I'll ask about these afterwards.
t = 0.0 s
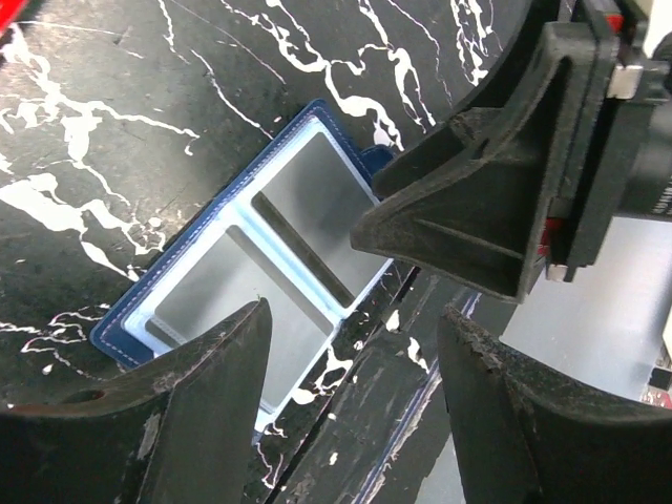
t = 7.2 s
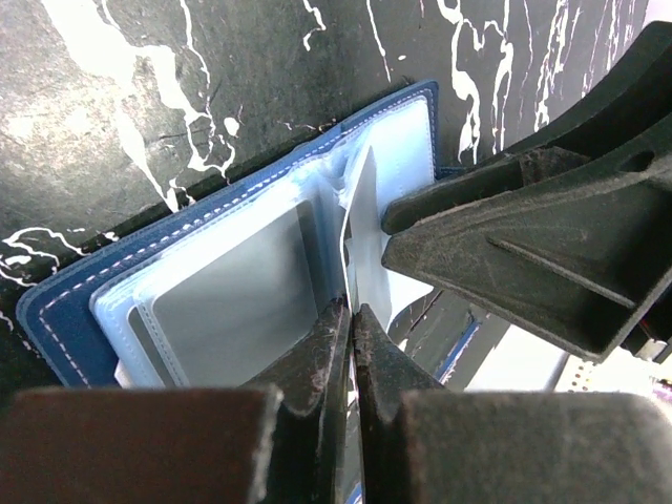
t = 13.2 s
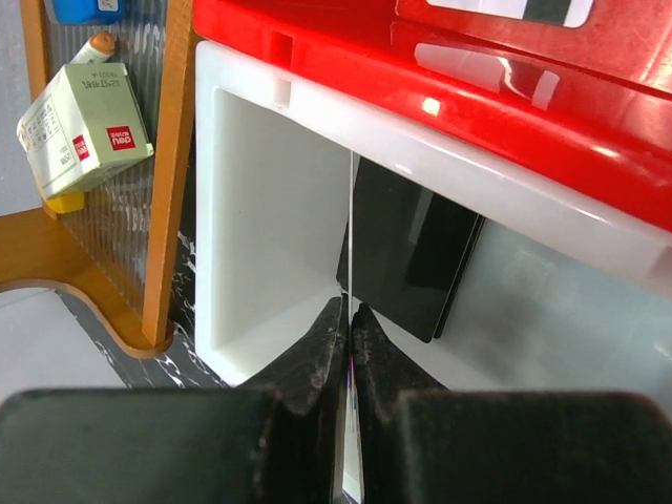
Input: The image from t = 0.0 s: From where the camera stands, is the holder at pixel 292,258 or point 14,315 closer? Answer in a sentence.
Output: Checking the holder at pixel 292,258 against point 14,315, the one with less depth is point 14,315.
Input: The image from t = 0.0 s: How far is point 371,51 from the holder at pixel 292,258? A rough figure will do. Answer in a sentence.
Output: The segment joining point 371,51 and the holder at pixel 292,258 has a length of 0.13 m.
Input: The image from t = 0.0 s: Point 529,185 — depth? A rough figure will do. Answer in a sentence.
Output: The camera sees point 529,185 at a depth of 0.15 m.
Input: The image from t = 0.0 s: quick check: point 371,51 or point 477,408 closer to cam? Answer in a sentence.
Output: The nearer to the camera, of point 371,51 and point 477,408, is point 477,408.
